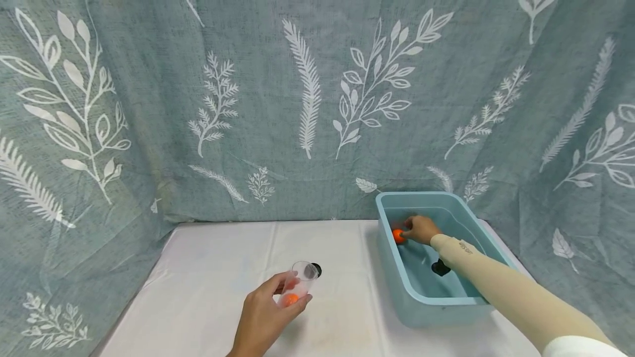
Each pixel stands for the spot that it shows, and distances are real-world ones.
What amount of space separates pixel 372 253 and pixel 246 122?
51.0cm

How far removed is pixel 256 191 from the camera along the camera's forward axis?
26.93 inches

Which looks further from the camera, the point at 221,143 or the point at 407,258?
the point at 407,258

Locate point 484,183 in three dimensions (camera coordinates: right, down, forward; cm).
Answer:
(46.9, 2.0, 73.6)

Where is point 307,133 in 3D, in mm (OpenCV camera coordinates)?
(-49, -115, 577)

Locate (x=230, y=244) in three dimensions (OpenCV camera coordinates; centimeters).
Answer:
(-27.3, 20.8, 68.6)

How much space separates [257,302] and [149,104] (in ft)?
1.626

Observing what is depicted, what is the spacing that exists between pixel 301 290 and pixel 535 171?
2.202 feet

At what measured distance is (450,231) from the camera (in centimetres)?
66.9

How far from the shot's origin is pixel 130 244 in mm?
520

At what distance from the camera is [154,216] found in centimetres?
58.6

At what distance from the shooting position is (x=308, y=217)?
78.0 cm

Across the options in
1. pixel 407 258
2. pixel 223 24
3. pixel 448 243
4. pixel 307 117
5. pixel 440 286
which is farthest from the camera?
pixel 407 258

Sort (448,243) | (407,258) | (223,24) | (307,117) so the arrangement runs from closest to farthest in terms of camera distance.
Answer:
(223,24) → (448,243) → (307,117) → (407,258)

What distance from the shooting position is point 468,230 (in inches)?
23.61

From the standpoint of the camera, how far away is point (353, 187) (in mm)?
716

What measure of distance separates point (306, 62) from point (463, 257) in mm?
512

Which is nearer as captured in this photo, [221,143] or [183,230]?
[221,143]

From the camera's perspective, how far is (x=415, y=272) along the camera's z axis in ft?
2.158

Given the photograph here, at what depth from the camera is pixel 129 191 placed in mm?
491

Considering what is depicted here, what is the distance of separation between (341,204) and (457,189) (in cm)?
35.6

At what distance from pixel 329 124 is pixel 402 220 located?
0.372 meters

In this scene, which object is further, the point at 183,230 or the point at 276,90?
the point at 183,230
